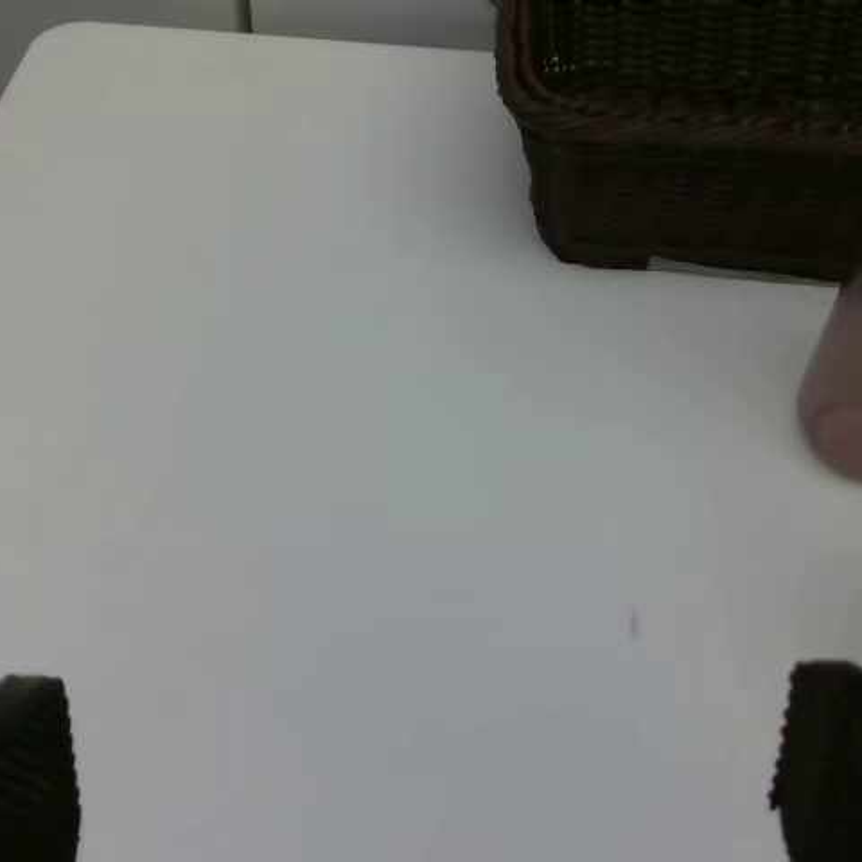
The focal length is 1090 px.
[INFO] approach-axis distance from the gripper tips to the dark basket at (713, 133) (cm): 36
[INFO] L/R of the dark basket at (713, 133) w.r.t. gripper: right
